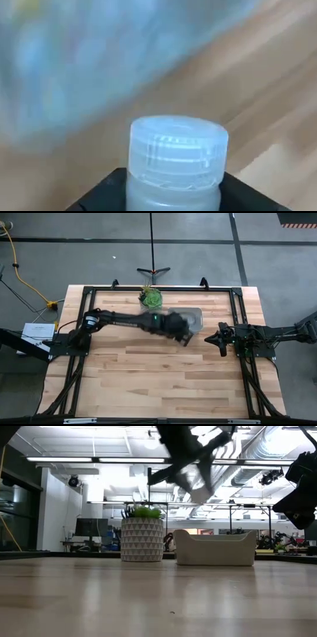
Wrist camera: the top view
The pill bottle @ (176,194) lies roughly 1.0 in from the fingertips.
